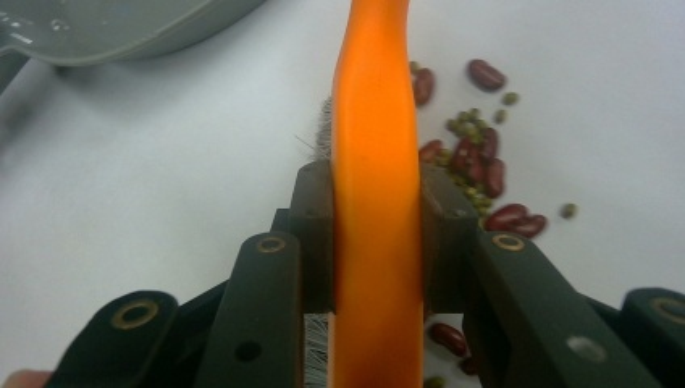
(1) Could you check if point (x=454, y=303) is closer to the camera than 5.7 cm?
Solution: No.
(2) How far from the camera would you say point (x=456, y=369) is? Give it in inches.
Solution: 5.0 in.
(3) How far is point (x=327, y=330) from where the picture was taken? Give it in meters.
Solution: 0.133 m.
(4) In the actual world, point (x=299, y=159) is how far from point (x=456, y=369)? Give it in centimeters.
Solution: 10.6 cm.
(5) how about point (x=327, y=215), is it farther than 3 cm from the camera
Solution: Yes.
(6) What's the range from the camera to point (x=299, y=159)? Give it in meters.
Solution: 0.160 m.
